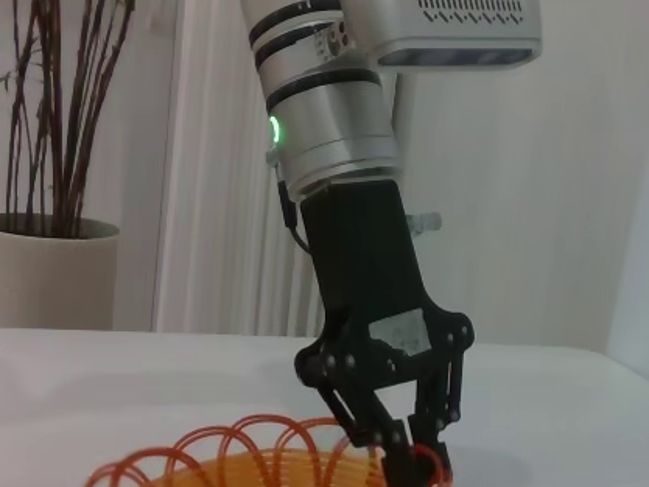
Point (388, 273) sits 16.3 inches from the camera.
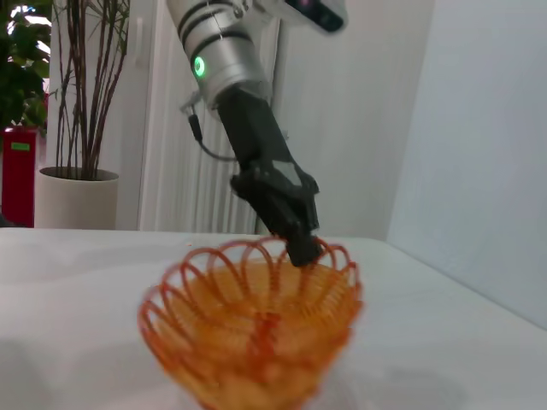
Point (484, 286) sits 28.0 inches from the camera.
